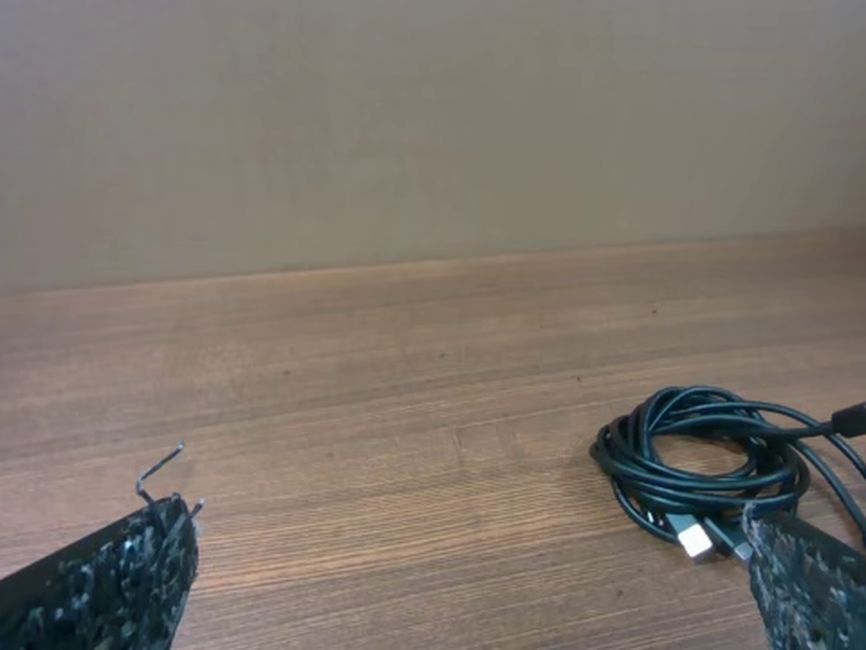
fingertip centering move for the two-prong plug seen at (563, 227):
Not found.
